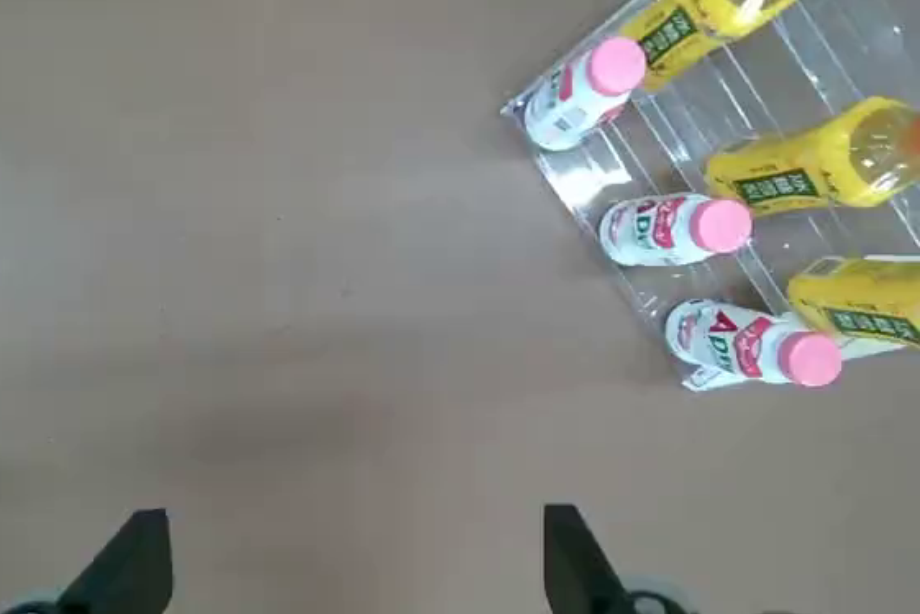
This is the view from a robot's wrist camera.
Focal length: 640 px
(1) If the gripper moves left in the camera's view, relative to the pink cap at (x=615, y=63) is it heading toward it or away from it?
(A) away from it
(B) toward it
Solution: A
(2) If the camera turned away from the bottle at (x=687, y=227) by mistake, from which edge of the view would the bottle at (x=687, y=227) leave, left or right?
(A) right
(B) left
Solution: A
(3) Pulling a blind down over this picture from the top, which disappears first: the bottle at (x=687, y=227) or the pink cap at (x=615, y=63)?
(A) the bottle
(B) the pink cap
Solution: B
